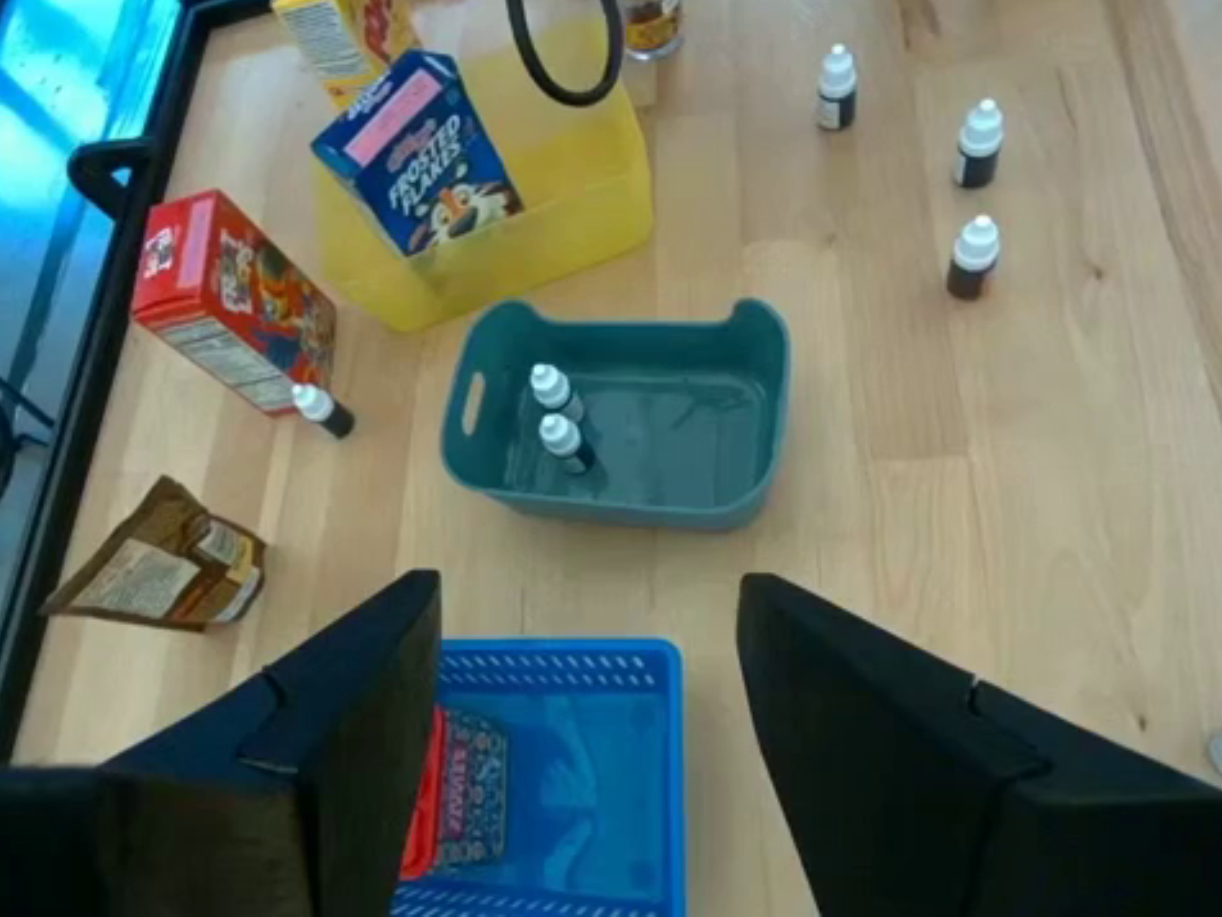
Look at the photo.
Input: Before I do anything, I need to know how wide the red carton at (x=227, y=299) is. In centimeters, please.
Output: 7.9
Input: Camera distance of the red carton at (x=227, y=299)? In centimeters, please.
Output: 42.4
Input: From the camera's point of view, which is nearer: the yellow tray at (x=573, y=147) or the blue carton at (x=409, y=150)?
Output: blue carton
Input: Give me a length estimate for the red carton at (x=227, y=299). In centimeters, please.
Output: 11.4
